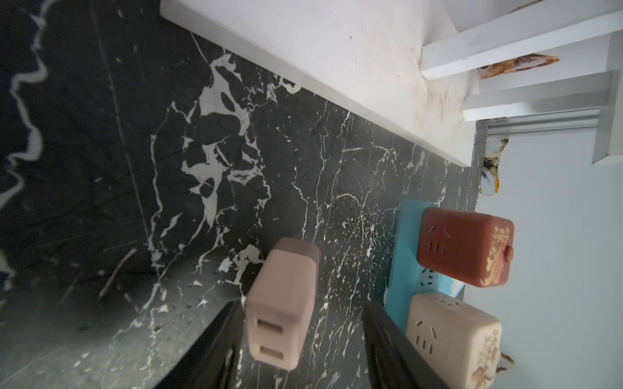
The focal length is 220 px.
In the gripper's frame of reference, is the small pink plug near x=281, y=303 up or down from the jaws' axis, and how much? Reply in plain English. Estimate: 1.1 cm up.
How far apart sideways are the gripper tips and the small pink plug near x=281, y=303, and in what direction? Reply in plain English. 0.9 cm to the left.
